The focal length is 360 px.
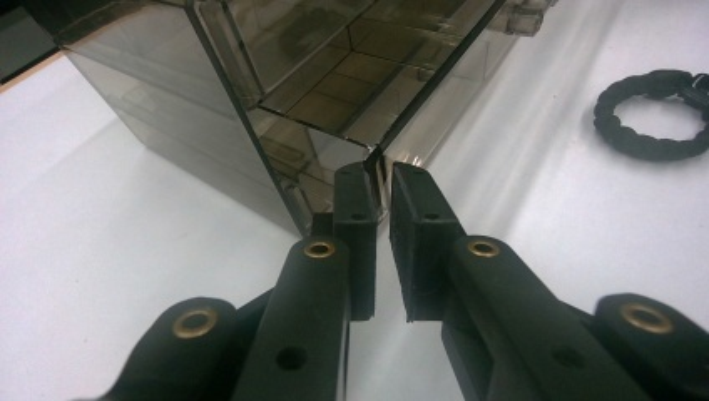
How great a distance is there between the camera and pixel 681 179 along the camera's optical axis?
15.1 centimetres

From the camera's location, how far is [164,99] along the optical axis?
0.438 ft

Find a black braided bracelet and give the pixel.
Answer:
(652, 126)

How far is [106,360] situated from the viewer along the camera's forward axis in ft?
0.465

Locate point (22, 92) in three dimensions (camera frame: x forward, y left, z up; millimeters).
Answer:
(284, 262, 85)

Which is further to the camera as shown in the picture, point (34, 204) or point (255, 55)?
point (34, 204)

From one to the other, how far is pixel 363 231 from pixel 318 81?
0.176 meters

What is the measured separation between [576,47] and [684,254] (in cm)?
13.9

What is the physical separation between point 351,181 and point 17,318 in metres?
0.170

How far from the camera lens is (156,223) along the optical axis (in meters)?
0.181

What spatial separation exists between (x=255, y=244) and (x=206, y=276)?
0.080ft

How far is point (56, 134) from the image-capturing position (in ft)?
0.794

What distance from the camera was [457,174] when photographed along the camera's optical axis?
171 millimetres

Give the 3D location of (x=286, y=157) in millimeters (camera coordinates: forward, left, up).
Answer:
(122, 23, 14)

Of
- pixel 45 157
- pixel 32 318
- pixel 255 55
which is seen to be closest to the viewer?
pixel 255 55

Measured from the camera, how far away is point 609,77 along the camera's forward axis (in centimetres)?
19.5

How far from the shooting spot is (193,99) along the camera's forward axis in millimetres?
116

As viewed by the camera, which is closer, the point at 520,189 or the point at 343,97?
the point at 520,189
